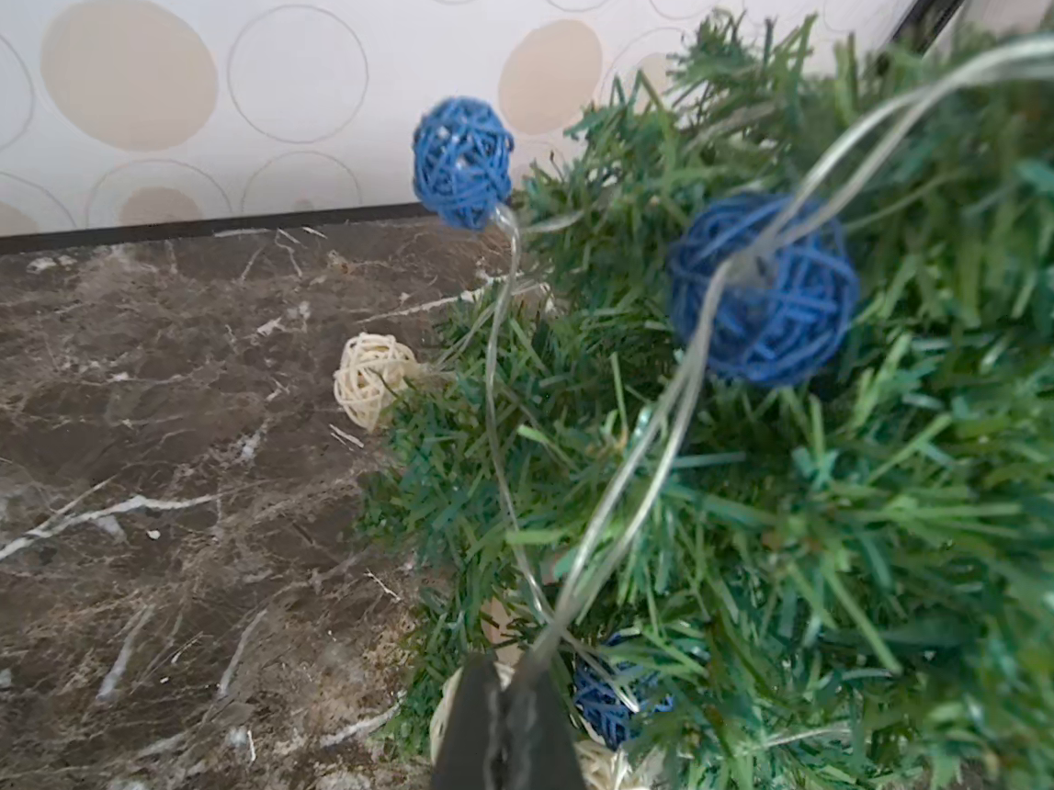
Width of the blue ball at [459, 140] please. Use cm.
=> 2.1 cm wide.
